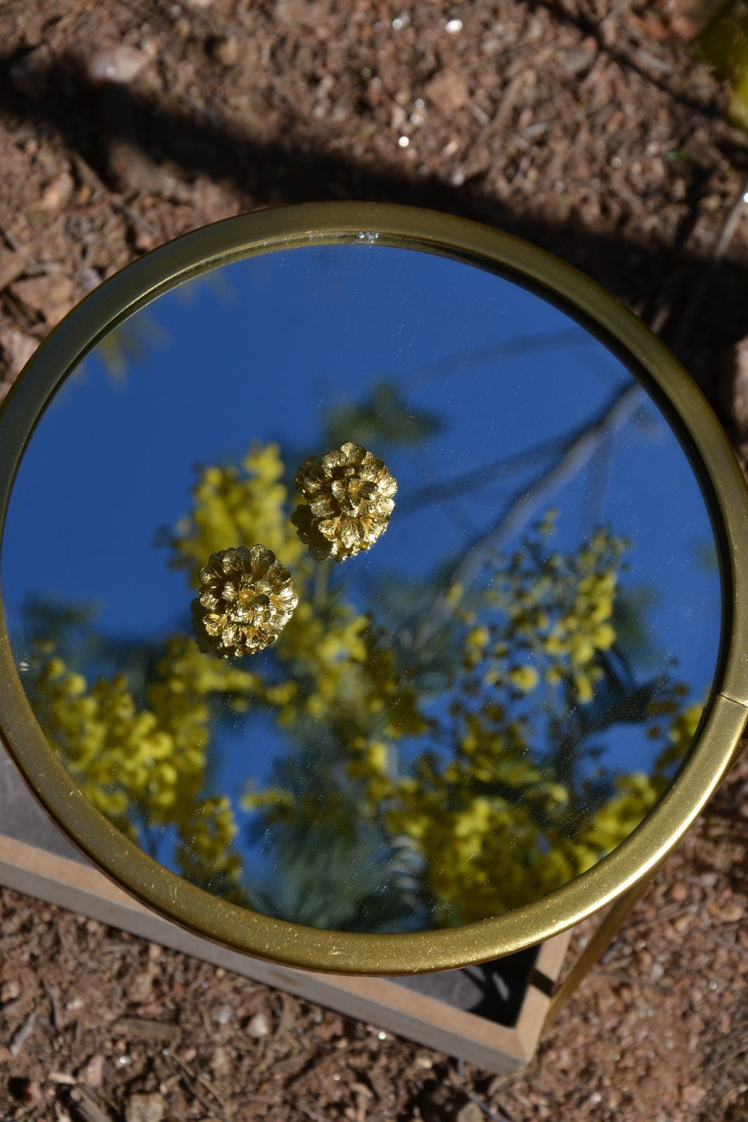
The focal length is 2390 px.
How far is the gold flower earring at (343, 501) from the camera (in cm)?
63.2
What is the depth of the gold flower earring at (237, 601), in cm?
62.2
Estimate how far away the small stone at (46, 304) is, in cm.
81.1
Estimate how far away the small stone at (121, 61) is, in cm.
85.1
